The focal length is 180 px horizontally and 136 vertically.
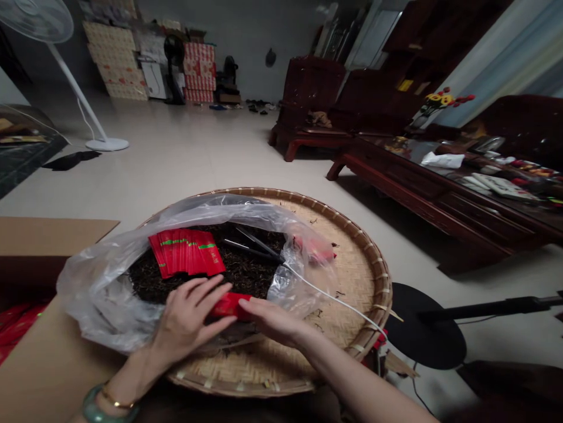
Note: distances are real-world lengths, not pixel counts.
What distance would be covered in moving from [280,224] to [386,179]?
1.309 meters

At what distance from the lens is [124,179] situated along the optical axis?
4.051ft

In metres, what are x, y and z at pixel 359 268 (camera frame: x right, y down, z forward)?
(0.222, 0.217, 0.566)

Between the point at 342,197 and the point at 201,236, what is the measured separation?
4.809ft

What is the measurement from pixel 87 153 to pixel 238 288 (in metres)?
1.963

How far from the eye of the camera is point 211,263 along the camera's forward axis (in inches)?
15.59

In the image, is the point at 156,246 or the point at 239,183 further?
the point at 239,183

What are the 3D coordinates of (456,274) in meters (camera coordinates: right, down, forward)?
(1.022, 0.490, 1.226)

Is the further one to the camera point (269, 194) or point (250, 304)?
point (269, 194)

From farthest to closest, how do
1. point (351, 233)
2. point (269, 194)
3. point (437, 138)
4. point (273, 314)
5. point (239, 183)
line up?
point (437, 138), point (239, 183), point (269, 194), point (351, 233), point (273, 314)

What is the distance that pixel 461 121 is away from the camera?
2.426m

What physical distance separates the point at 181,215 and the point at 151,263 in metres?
0.150

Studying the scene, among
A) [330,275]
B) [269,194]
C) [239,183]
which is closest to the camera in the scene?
[330,275]

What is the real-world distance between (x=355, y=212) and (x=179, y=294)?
4.788ft

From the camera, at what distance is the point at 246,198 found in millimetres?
512

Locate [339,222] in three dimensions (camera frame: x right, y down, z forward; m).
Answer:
(0.196, 0.048, 0.664)

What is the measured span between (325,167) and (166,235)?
198.4 cm

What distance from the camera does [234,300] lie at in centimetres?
31.9

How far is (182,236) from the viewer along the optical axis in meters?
0.395

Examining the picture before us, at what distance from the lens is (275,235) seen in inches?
18.63

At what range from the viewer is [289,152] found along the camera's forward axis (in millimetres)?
1960

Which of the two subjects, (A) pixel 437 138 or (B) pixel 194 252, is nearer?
(B) pixel 194 252

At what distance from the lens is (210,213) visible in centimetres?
37.7
